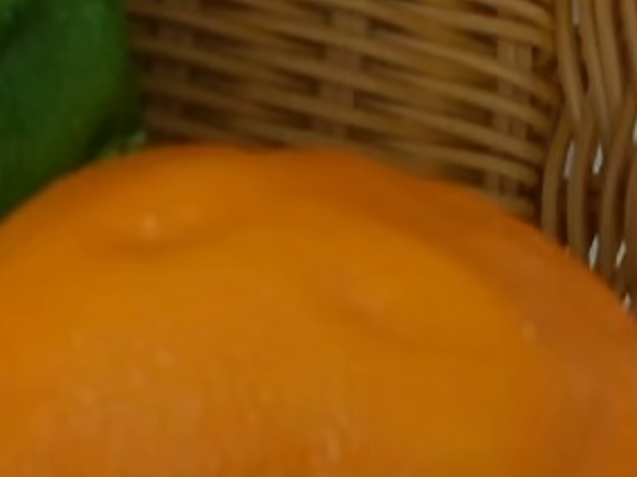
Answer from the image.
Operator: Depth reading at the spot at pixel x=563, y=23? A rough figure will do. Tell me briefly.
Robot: 22 cm, roughly.
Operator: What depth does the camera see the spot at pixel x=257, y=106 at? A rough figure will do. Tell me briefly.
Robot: Roughly 21 cm from the viewpoint.
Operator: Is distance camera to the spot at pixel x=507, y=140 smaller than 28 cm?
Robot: yes
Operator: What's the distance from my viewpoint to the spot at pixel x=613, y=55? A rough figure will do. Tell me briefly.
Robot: 21 cm, roughly.
